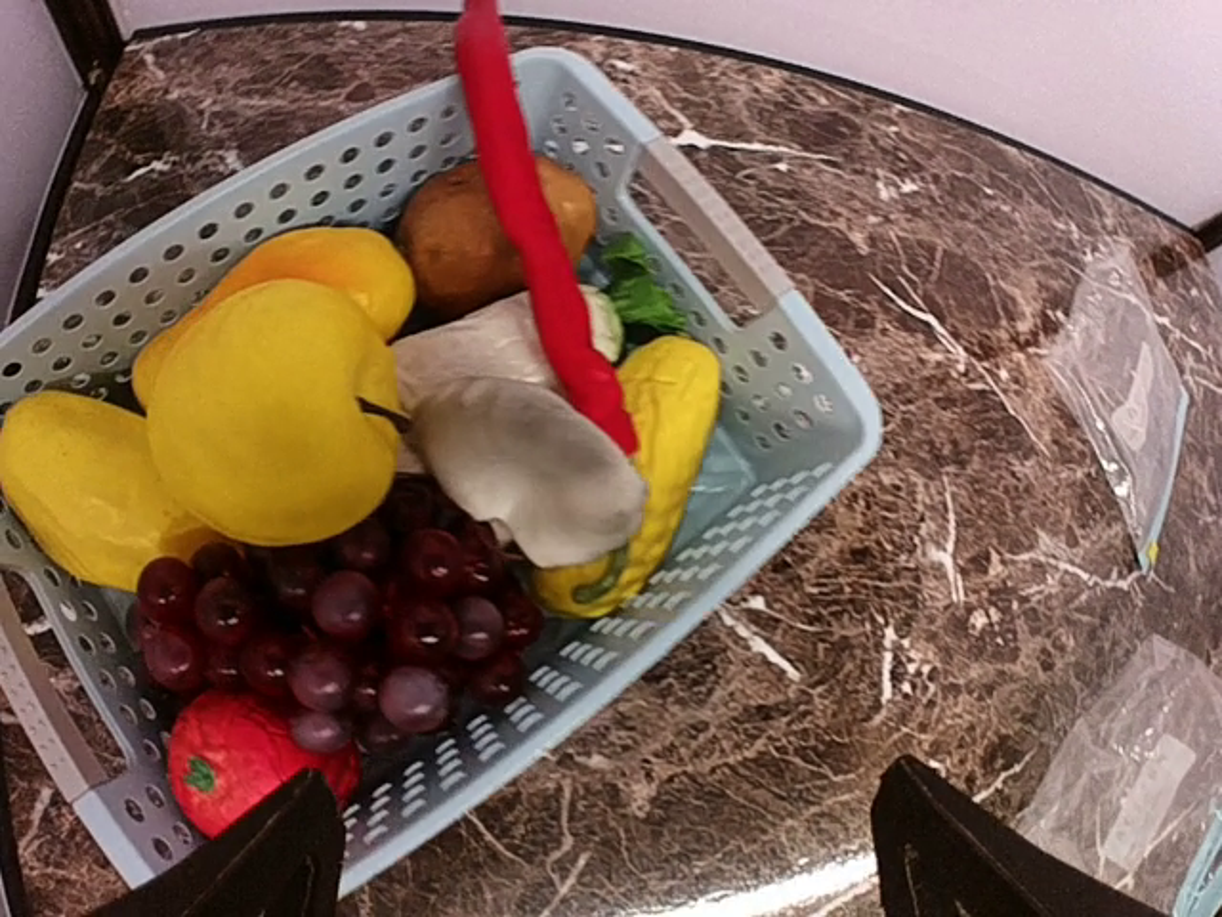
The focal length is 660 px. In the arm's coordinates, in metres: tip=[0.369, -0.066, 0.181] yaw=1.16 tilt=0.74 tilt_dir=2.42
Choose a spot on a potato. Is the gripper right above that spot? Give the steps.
Potato: at (464, 262)
Spot straight below the gripper: (529, 739)
Gap right in the image ≈ -0.021 m
Gap up in the image ≈ 0.169 m
Image right, in the arm's axes = (cos(yaw), sin(yaw)) = (cos(1.16), sin(1.16)) = (0.399, 0.917)
Image up, in the arm's axes = (-sin(yaw), cos(yaw)) = (-0.917, 0.399)
Move = gap right × image right + gap up × image up = -0.021 × (0.399, 0.917) + 0.169 × (-0.917, 0.399) = (-0.163, 0.048) m
New position = tip + move = (0.369, -0.066) + (-0.163, 0.048) = (0.206, -0.018) m
Distance to move = √((-0.163)² + 0.048²) = 0.170 m
Lined up (within 0.02 m)? 0.170 ≥ 0.02, so no
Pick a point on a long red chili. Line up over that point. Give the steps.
Long red chili: at (482, 46)
Spot straight below the gripper: (529, 739)
Gap right in the image ≈ -0.025 m
Gap up in the image ≈ 0.233 m
Image right, in the arm's axes = (cos(yaw), sin(yaw)) = (cos(1.16), sin(1.16)) = (0.399, 0.917)
Image up, in the arm's axes = (-sin(yaw), cos(yaw)) = (-0.917, 0.399)
Move = gap right × image right + gap up × image up = -0.025 × (0.399, 0.917) + 0.233 × (-0.917, 0.399) = (-0.224, 0.070) m
New position = tip + move = (0.369, -0.066) + (-0.224, 0.070) = (0.145, 0.004) m
Distance to move = √((-0.224)² + 0.070²) = 0.235 m
Lined up before the move (within 0.02 m)? 0.235 ≥ 0.02, so no
